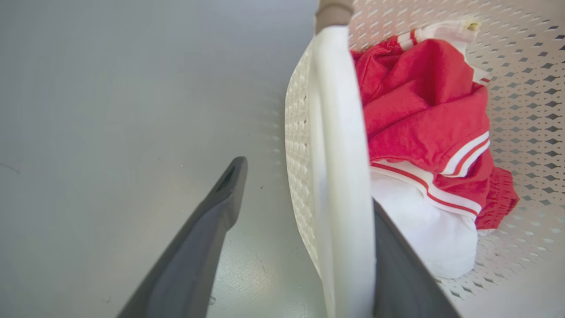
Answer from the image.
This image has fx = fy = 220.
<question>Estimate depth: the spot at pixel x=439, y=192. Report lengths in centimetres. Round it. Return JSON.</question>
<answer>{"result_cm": 17}</answer>
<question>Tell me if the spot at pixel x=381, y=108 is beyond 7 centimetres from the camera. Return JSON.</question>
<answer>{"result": true}</answer>
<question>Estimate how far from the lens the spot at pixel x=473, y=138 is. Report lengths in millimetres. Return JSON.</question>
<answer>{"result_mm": 148}</answer>
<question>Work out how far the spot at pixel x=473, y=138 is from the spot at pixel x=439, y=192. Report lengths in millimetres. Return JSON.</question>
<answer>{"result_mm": 48}</answer>
